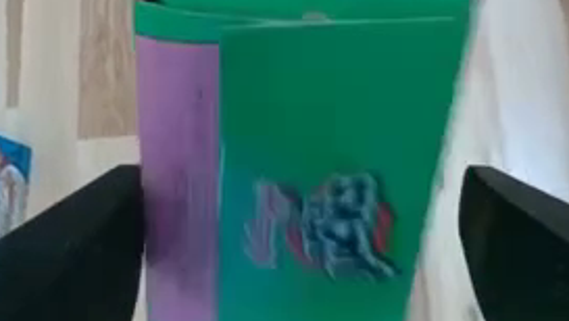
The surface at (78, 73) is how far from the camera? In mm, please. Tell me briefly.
Relative to the camera, the surface at (78, 73) sits at a depth of 451 mm.
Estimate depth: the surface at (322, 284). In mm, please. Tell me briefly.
Seen from the camera, the surface at (322, 284) lies at a depth of 104 mm.
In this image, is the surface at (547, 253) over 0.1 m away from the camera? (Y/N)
N.
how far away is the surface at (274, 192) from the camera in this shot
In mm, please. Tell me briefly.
The distance from the camera to the surface at (274, 192) is 95 mm.
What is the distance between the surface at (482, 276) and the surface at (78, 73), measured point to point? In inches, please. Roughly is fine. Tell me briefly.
Measured point to point, the surface at (482, 276) and the surface at (78, 73) are 16 in apart.
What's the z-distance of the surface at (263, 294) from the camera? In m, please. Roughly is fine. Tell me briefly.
Seen from the camera, the surface at (263, 294) lies at a depth of 0.11 m.
